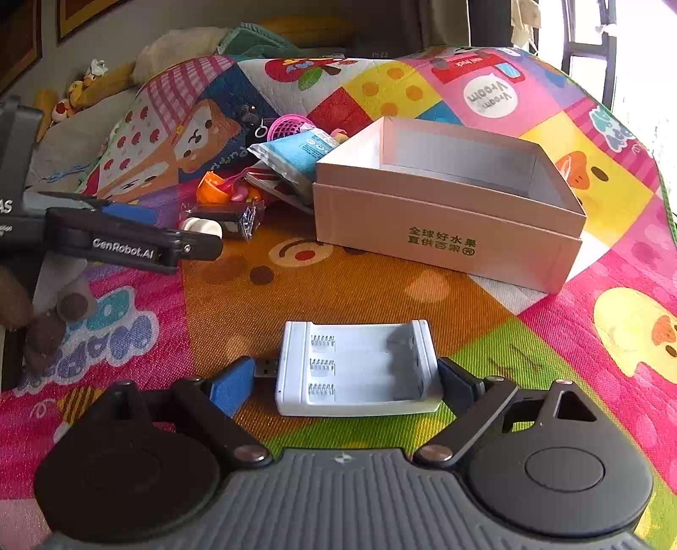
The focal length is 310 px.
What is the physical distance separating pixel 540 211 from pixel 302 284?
0.17 metres

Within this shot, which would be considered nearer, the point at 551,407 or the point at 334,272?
the point at 551,407

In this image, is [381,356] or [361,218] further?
[361,218]

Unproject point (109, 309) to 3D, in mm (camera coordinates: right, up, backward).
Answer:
(-189, -18, -206)

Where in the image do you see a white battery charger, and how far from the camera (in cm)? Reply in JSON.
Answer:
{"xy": [355, 368], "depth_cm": 13.0}

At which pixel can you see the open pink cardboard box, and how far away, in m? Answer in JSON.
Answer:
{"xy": [444, 237], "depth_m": 0.207}

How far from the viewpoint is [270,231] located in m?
0.28

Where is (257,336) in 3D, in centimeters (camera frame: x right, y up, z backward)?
(-5.2, -3.1, -18.6)

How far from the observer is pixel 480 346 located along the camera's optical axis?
0.17m

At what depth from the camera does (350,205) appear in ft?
0.71

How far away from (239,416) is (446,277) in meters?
0.17

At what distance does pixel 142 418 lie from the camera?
63 mm

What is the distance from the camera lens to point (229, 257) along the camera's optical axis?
0.25 meters

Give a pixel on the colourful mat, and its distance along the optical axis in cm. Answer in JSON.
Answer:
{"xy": [295, 296], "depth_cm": 21.2}

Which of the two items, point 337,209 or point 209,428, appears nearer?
point 209,428

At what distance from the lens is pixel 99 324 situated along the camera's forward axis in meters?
0.19

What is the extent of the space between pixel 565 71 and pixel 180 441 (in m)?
3.44

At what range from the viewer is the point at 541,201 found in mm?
273

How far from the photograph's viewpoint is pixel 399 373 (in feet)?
0.42

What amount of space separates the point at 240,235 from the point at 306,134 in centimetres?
11.8
